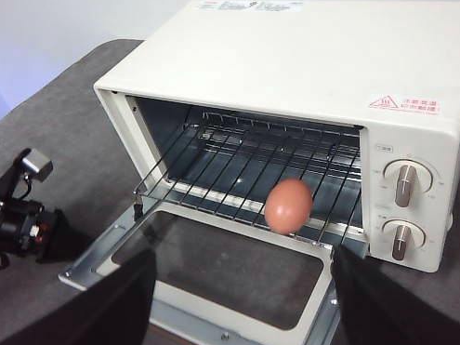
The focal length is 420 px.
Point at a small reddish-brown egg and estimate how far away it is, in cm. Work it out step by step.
Pixel: (289, 205)
Edge pixels: (279, 233), (297, 179)
Size in pixels = √((297 - 279)² + (233 - 179)²) = 57 px
Real size ≈ 5.9 cm
Distance = focal length × real size / size in pixels = 420 × 5.9 / 57 = 43.5 cm
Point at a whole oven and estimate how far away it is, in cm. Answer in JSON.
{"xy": [329, 49], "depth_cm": 40.3}
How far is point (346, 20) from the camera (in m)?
0.438
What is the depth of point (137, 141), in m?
0.499
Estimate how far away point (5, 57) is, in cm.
114.6
